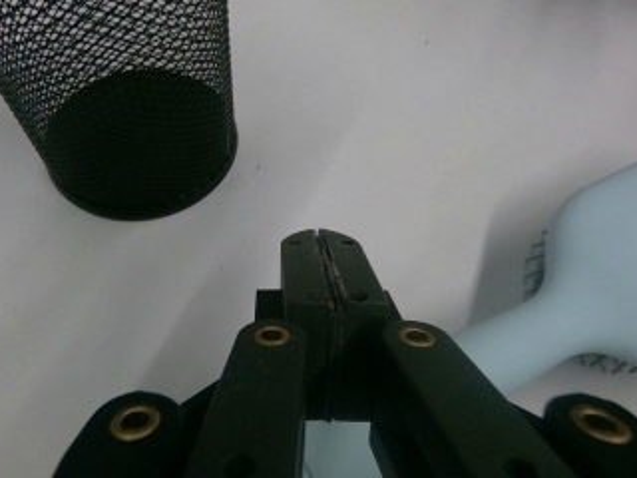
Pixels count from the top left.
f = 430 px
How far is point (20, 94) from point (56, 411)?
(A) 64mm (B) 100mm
B
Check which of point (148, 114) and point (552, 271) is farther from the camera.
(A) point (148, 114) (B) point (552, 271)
B
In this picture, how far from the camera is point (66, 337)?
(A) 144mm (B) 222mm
A
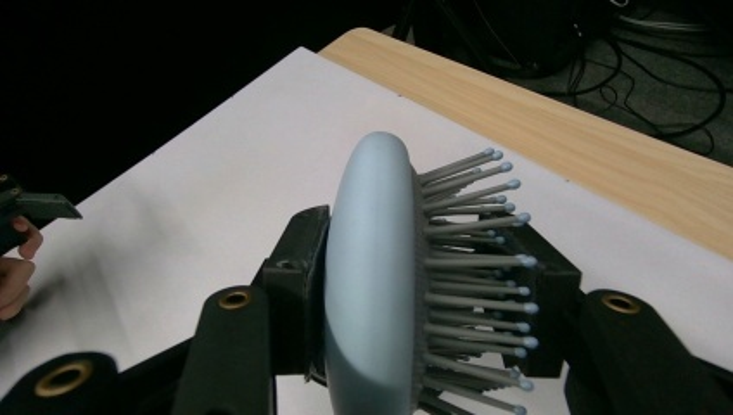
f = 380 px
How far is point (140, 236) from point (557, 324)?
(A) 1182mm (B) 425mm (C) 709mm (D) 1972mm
B
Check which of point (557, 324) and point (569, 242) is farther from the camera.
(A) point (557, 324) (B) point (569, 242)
B
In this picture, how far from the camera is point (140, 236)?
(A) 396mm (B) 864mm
A
